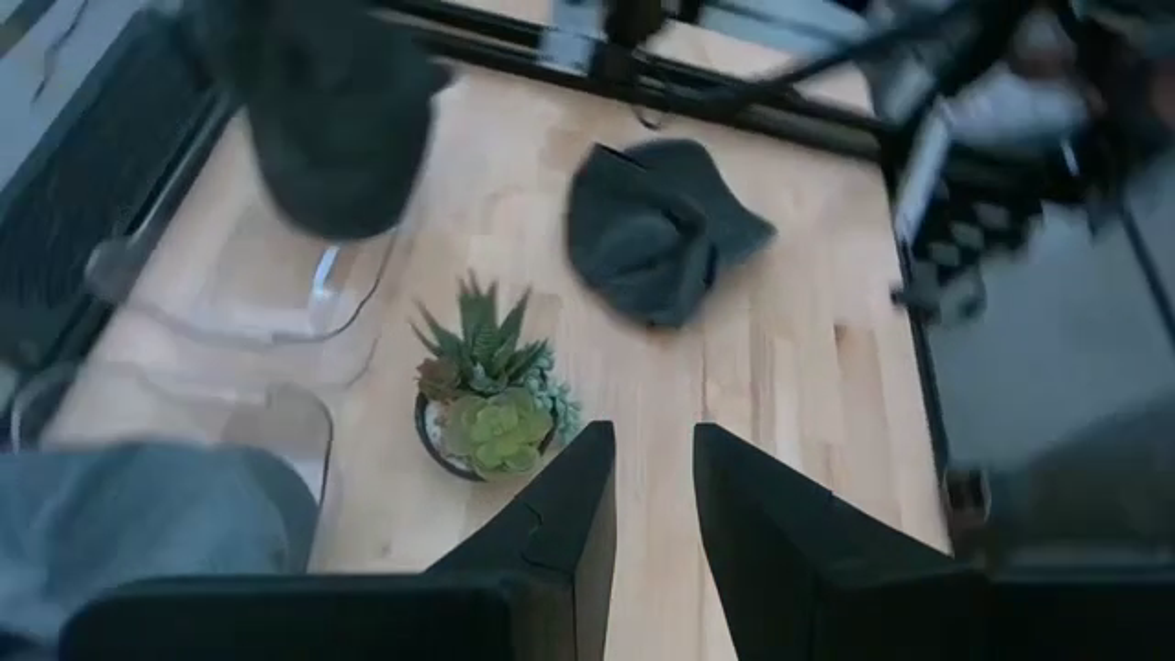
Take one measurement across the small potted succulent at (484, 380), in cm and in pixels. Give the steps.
Physical span ≈ 10.7 cm
Edges: (415, 413), (550, 350)
Apparent span = √((550 - 415)² + (413 - 350)²) = 149 px
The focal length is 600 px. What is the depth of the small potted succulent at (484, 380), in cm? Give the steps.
Depth = focal length · physical span / apparent span = 600 · 10.7 / 149 = 43.1 cm
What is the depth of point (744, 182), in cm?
68.5
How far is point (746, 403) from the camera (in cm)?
54.6
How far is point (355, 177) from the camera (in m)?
0.476
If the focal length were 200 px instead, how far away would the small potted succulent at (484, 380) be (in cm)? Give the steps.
Depth = focal length · physical span / apparent span = 200 · 10.7 / 149 = 14.4 cm
